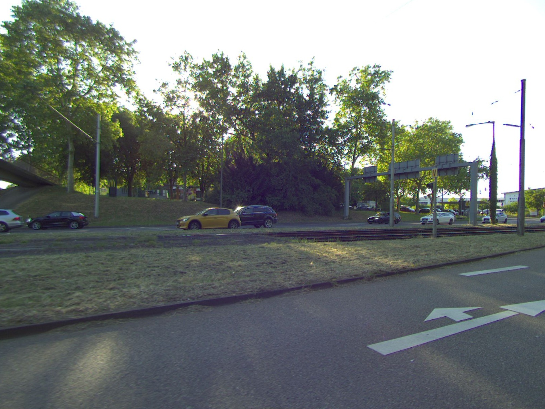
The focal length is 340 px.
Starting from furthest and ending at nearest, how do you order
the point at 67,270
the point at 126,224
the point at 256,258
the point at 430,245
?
the point at 126,224 > the point at 430,245 > the point at 256,258 > the point at 67,270

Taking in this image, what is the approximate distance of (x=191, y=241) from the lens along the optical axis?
1250cm

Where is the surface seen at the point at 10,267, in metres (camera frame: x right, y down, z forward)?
(-5.50, 1.27, 7.12)

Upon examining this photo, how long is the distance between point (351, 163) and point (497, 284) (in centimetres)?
4546

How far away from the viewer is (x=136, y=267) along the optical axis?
746 cm

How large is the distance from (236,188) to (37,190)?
2310 cm

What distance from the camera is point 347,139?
46281 mm

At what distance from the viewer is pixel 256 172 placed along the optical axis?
43.2 metres

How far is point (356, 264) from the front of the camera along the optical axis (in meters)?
8.07

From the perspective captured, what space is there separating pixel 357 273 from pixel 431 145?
54.7m

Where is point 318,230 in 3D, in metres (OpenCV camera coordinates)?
(2.85, 1.56, 20.84)

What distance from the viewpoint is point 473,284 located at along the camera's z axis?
22.3 ft

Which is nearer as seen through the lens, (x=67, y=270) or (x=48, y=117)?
(x=67, y=270)

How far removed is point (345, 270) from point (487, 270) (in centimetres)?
396

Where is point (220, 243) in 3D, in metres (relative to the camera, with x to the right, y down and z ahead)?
(-1.86, 1.35, 12.08)

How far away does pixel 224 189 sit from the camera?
1680 inches

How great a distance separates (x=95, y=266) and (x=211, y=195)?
35.4 metres

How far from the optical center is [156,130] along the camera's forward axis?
35.7 m

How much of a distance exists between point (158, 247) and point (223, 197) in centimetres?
2985

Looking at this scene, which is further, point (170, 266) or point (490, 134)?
point (490, 134)

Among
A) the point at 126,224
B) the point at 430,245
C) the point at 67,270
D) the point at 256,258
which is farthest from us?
the point at 126,224

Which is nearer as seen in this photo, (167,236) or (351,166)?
(167,236)

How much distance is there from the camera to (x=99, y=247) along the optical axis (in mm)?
10431
